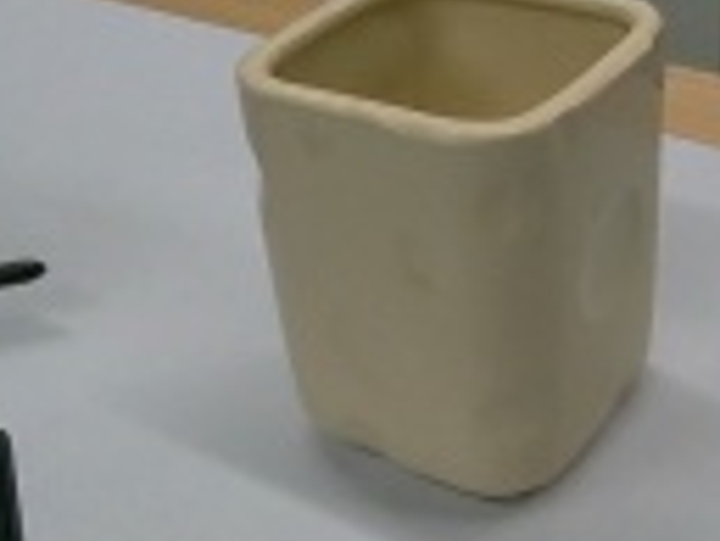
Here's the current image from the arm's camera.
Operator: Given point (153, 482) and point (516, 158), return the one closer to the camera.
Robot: point (516, 158)
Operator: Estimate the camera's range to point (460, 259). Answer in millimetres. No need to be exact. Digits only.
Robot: 257
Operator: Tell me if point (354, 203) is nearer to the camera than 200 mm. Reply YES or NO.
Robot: NO
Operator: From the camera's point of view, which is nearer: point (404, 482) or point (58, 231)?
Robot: point (404, 482)
